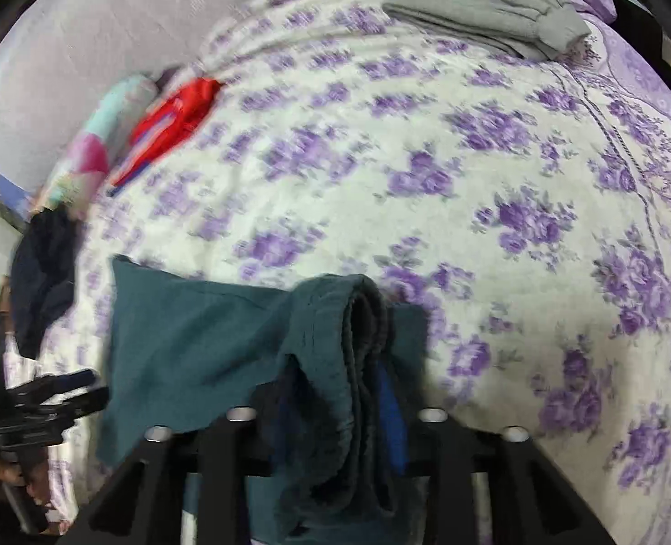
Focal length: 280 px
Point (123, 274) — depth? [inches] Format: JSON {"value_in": 8.4}
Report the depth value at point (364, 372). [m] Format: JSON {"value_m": 0.106}
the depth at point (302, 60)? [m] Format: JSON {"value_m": 0.307}
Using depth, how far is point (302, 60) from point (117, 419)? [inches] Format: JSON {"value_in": 18.2}
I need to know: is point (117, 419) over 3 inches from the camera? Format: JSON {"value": true}
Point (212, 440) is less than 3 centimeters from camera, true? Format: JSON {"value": false}
